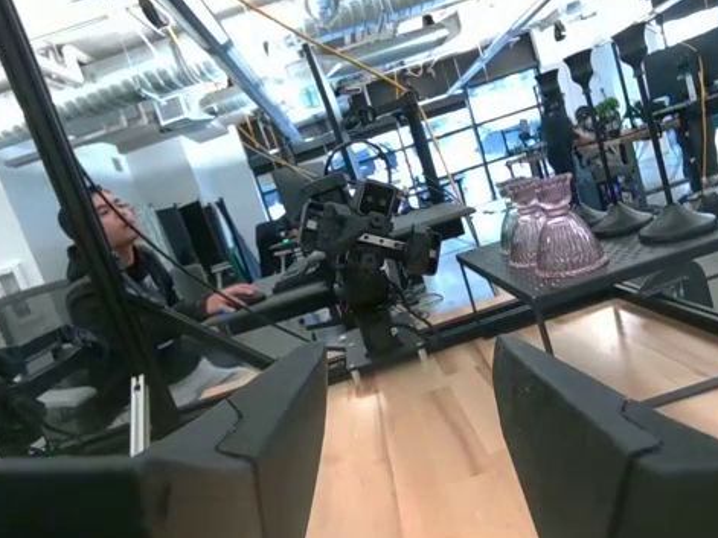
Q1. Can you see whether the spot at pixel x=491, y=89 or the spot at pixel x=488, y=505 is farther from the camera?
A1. The spot at pixel x=491, y=89

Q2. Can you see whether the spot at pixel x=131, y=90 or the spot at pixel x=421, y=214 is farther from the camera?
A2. The spot at pixel x=131, y=90

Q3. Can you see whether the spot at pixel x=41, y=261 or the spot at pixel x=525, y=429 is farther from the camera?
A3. The spot at pixel x=41, y=261

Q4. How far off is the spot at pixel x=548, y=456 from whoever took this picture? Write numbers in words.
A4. Eight centimetres

